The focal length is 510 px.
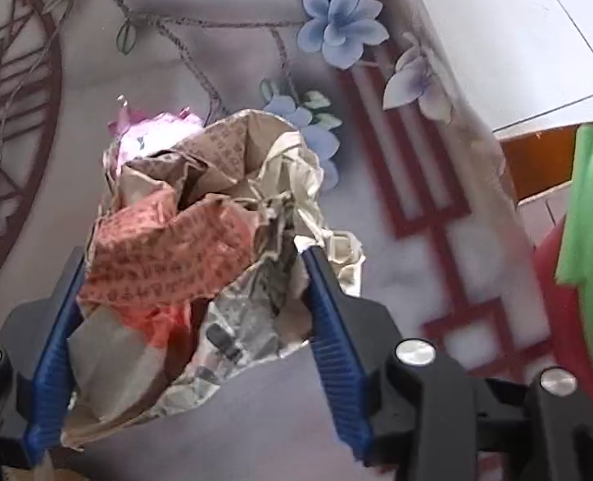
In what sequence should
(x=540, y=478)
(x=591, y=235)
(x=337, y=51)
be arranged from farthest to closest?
(x=337, y=51), (x=591, y=235), (x=540, y=478)

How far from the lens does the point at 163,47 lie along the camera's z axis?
1.016 ft

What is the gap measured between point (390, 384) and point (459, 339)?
0.524 feet

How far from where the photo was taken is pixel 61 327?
0.088m

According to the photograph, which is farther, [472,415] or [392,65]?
[392,65]

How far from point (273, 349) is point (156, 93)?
23.0 cm

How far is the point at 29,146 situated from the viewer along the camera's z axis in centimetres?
30.4

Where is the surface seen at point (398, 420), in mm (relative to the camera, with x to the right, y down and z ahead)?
(17, 29, 77)

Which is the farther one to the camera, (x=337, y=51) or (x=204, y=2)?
(x=204, y=2)

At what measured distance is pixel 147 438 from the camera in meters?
0.237

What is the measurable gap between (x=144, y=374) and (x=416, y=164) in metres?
0.196

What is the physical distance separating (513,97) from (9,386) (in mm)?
1184

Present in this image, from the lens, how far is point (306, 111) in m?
0.279

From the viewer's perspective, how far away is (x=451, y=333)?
231 mm

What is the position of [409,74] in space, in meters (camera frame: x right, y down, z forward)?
(0.067, -0.091, 0.274)

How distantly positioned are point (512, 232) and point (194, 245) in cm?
18.9

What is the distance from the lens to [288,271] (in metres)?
0.119

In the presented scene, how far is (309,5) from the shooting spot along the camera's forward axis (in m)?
0.300

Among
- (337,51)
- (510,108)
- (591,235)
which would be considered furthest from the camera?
(510,108)

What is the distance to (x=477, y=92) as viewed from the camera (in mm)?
1080

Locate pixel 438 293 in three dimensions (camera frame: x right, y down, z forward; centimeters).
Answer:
(6.9, 2.7, 23.7)

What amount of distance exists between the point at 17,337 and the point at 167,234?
3.8 cm
